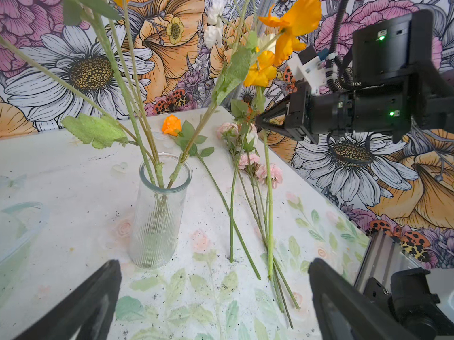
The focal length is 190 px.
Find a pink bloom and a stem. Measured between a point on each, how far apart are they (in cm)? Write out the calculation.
Pink bloom: at (254, 158), depth ≈ 60.2 cm
Stem: at (198, 156), depth ≈ 59.0 cm
Difference in the image plane ≈ 17.2 cm
Depth difference = 60.2 − 59.0 = 1.2 cm
Distance = √(difference in the image plane² + depth difference²) = √(17.2² + 1.2²) = 17.2 cm
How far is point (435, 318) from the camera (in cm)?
31.1
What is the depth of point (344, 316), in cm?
7.3
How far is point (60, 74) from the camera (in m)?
0.455
